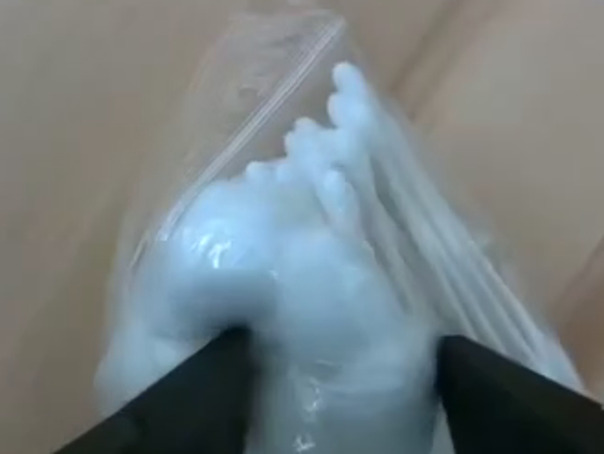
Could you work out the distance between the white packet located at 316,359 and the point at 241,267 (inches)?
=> 0.7 inches.
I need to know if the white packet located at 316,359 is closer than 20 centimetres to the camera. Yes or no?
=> Yes.
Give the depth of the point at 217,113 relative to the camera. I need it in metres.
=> 0.110 metres.
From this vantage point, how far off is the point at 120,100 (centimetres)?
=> 11.1 centimetres.
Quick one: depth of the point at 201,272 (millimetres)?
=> 94 millimetres.
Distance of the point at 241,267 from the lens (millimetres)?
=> 93 millimetres.
